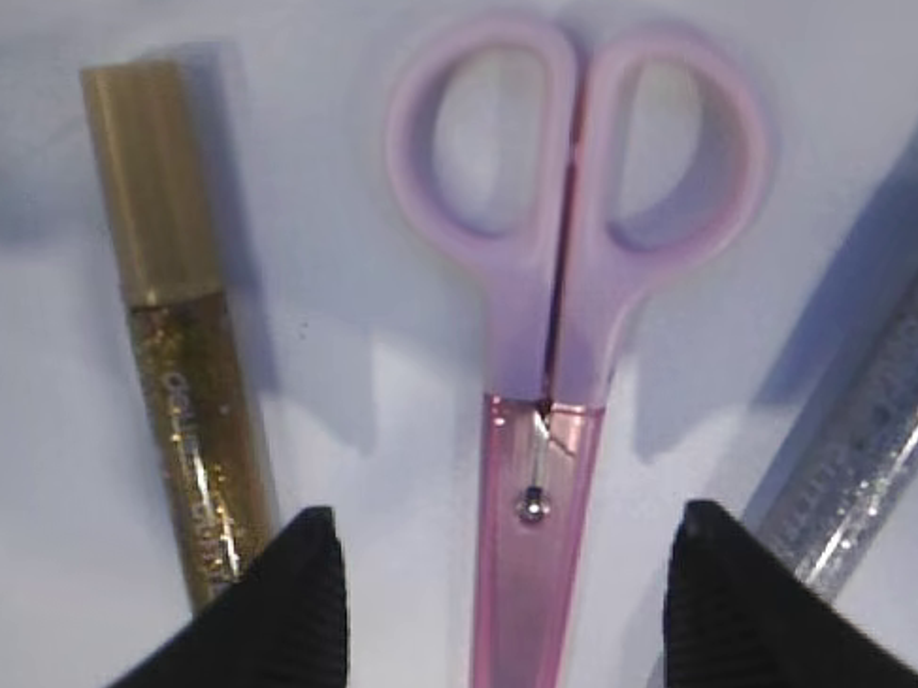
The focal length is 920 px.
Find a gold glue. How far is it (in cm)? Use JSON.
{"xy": [187, 393], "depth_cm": 13.6}
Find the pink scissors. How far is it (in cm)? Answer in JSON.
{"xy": [553, 353], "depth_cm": 14.1}
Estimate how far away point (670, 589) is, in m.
0.12
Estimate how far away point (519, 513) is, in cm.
14.8
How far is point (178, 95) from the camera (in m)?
0.13
